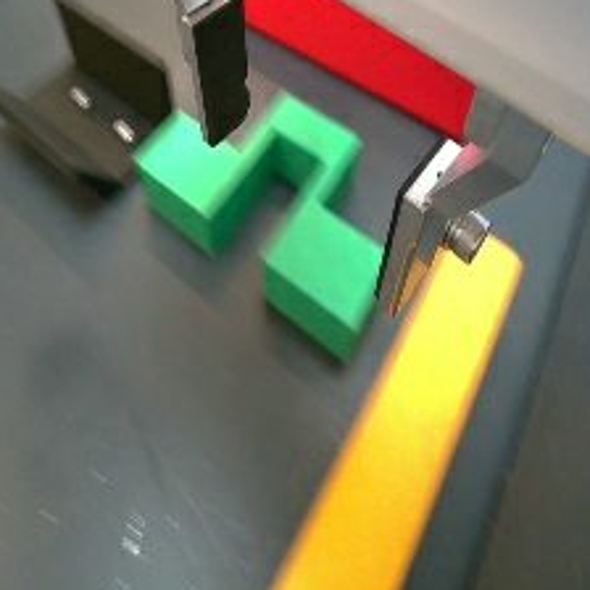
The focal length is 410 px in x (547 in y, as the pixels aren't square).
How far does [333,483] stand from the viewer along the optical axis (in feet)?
0.585

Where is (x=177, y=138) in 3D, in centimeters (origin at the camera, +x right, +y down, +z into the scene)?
(-7.9, -7.9, 27.1)

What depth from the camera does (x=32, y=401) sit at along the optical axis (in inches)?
8.80

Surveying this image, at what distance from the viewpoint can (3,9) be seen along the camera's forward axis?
0.380 m

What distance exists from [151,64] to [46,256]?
0.121 m

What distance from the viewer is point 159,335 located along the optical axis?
0.244 m

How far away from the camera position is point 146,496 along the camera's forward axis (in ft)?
0.676

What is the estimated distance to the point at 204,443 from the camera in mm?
219

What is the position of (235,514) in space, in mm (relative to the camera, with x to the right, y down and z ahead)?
(-30, 82, 205)

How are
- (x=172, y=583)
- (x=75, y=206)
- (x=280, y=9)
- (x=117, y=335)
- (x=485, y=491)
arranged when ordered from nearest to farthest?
(x=172, y=583)
(x=485, y=491)
(x=117, y=335)
(x=75, y=206)
(x=280, y=9)

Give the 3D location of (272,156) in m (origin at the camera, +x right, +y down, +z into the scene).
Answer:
(-0.016, -0.073, 0.288)

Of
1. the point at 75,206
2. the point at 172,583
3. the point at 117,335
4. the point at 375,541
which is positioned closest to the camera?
the point at 375,541

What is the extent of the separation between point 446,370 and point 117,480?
0.560 feet

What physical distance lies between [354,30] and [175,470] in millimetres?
271

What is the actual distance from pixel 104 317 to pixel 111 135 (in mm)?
120

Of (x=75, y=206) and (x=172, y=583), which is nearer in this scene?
(x=172, y=583)

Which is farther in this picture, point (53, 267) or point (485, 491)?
point (53, 267)

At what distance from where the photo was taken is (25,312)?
0.246m

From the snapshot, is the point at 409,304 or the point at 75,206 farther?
the point at 75,206

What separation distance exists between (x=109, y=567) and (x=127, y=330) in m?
0.097

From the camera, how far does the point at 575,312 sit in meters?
0.243

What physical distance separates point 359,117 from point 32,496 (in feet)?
0.954

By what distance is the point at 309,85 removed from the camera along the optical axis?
34.6cm
